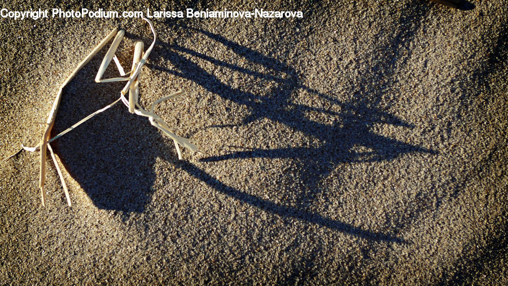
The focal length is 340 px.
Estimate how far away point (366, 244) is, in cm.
30.0
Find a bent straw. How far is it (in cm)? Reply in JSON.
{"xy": [129, 104], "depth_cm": 26.8}
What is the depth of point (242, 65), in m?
0.30
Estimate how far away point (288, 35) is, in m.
0.30
